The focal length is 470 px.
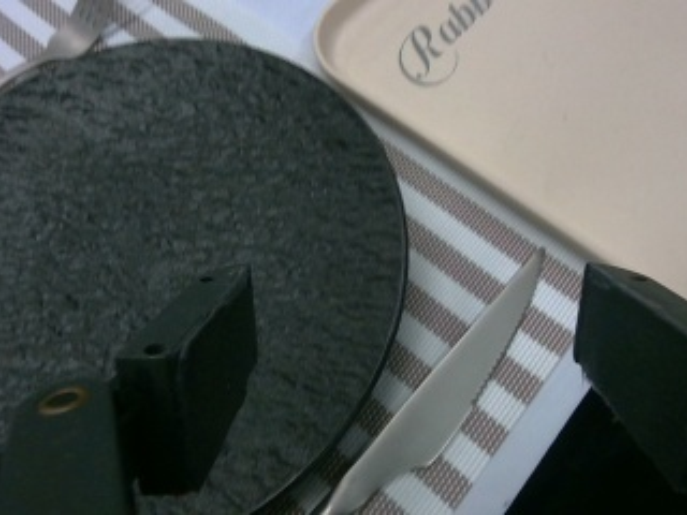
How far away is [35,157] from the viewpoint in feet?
0.702

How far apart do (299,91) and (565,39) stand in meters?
0.137

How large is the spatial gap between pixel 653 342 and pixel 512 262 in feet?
0.395

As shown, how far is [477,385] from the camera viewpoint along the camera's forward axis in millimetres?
174

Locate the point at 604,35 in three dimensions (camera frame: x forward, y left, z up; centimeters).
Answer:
(22.3, -13.1, 11.1)

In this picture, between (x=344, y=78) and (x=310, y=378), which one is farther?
(x=344, y=78)

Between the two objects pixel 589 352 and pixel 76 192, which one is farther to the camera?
pixel 76 192

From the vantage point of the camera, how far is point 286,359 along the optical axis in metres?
0.169

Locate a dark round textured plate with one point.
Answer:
(140,204)

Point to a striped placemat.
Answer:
(460,282)

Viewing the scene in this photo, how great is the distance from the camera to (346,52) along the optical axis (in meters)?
0.233

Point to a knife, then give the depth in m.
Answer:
(449, 395), 0.174 m

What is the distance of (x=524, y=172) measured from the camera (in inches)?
7.92

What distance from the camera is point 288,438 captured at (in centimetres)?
15.6

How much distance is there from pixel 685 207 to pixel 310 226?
0.525ft

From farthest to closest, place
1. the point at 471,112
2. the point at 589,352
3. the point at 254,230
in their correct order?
1. the point at 471,112
2. the point at 254,230
3. the point at 589,352

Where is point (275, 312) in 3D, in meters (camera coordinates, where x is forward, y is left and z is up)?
(0.178, 0.025, -0.021)

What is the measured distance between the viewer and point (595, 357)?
0.086 m

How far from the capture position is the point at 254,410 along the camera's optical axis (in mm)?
165

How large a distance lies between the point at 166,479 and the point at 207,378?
0.051 feet
